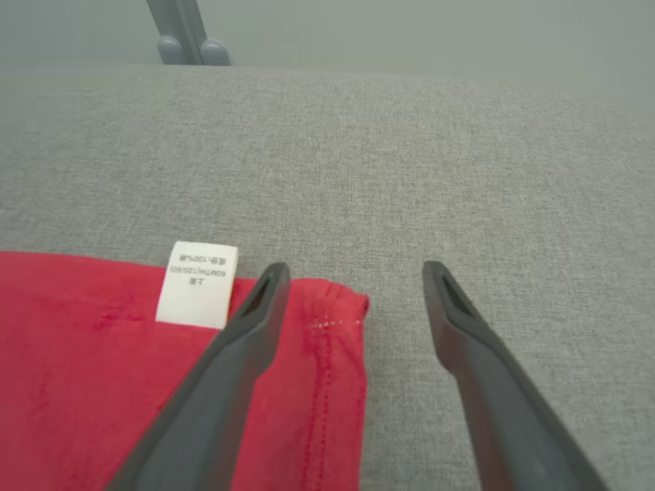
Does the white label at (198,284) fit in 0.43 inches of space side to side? no
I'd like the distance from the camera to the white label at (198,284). 5.2 inches
